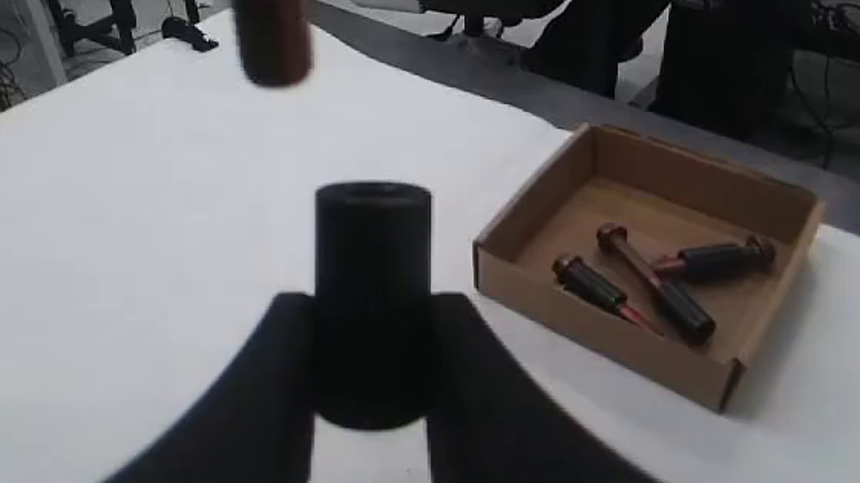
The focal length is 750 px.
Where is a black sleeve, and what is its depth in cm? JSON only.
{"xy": [371, 304], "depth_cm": 11.0}
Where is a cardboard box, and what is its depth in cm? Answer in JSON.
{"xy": [617, 341], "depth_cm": 40.8}
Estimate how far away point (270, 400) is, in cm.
8.5
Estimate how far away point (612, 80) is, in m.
1.578
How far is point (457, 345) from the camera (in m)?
0.098
